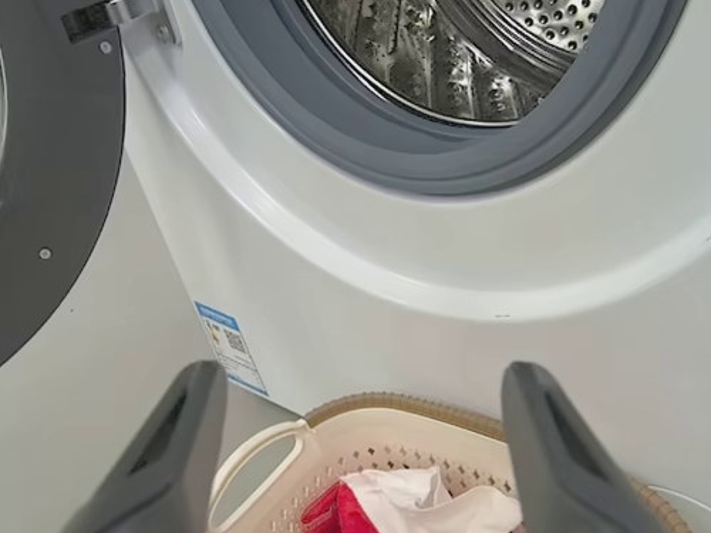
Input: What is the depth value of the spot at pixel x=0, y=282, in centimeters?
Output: Roughly 49 centimeters from the viewpoint.
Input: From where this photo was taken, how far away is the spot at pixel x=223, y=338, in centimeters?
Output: The spot at pixel x=223, y=338 sits about 71 centimeters away.
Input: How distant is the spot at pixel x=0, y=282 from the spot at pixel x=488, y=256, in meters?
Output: Approximately 0.34 meters.
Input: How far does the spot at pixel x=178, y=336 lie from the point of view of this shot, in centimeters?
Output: Depth: 89 centimeters.
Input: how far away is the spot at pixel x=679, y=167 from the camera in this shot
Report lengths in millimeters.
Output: It's about 316 millimeters away.
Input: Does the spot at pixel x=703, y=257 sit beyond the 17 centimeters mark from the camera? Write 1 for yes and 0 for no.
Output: 1
